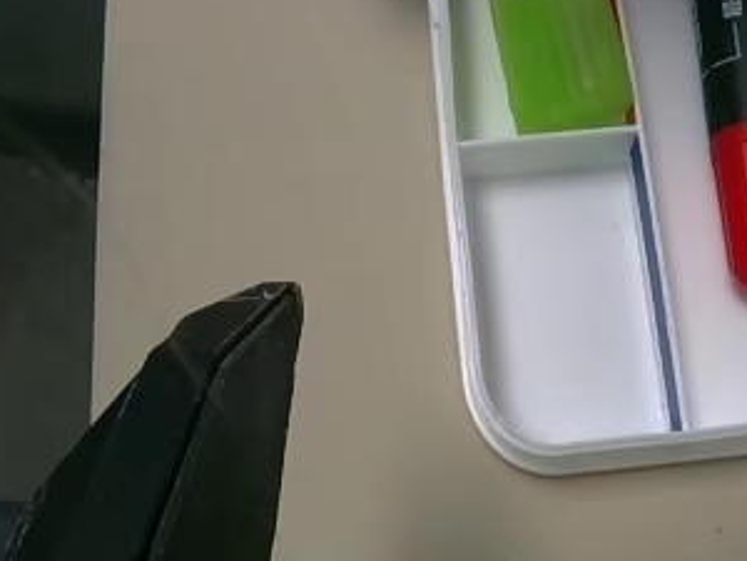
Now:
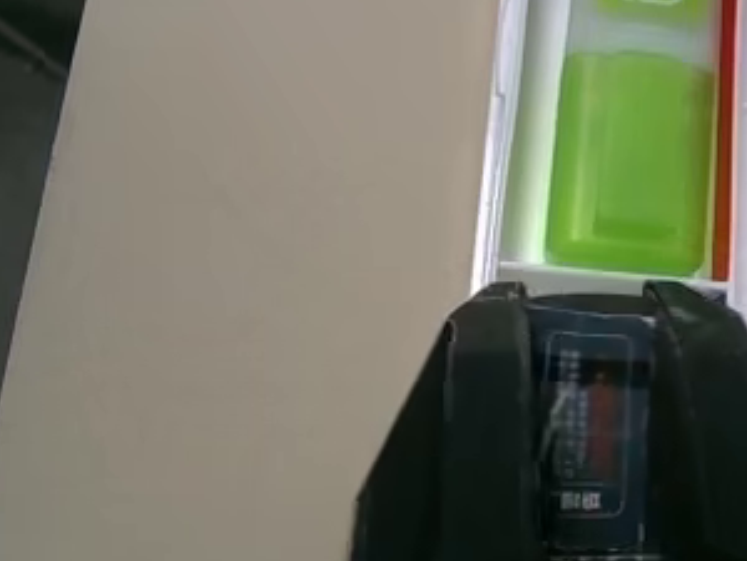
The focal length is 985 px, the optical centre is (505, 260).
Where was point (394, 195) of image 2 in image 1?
[368, 124]
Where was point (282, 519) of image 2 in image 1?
[327, 380]
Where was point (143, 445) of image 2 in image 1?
hidden
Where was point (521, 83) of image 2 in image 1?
[451, 22]
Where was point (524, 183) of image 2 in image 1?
[467, 93]
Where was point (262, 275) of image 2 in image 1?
[277, 202]
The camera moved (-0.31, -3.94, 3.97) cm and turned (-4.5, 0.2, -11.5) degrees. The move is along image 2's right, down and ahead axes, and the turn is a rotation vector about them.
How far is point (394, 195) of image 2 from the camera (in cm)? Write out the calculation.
Match in image 1: (368, 124)
Lens distortion: small
Corrected for the turn = (368, 124) rotated by (4.5, -0.2, 11.5) degrees = (401, 19)
Shift in y = 19 - 195 = -176 px
Pixels from centre = 19 - 260 = -241 px
Depth = (focal length * move down - pixels from centre * move ahead) / shift = (985 * (-3.94) - (-241) * 3.97) / (-176) = (-3880.9 - (-956.77)) / (-176) = -2924.13 / (-176) = 16.6 cm
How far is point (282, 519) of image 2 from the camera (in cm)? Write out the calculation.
Match in image 1: (327, 380)
Lens distortion: small
Corrected for the turn = (327, 380) rotated by (4.5, -0.2, 11.5) degrees = (312, 265)
Shift in y = 265 - 519 = -254 px
Pixels from centre = 265 - 260 = 5 px
Depth = (focal length * move down - pixels from centre * move ahead) / shift = (985 * (-3.94) - 5 * 3.97) / (-254) = (-3880.9 - 19.85) / (-254) = -3900.75 / (-254) = 15.4 cm
